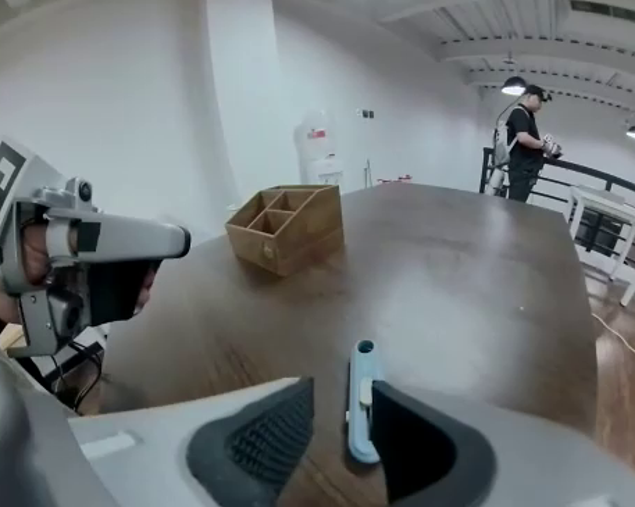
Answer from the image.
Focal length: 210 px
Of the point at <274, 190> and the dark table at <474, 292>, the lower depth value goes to the dark table at <474, 292>.
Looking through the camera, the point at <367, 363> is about 0.153 meters away.
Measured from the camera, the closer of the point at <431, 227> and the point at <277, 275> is the point at <277, 275>.
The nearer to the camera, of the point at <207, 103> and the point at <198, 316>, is the point at <198, 316>.
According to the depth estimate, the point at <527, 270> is 0.245 meters from the camera.
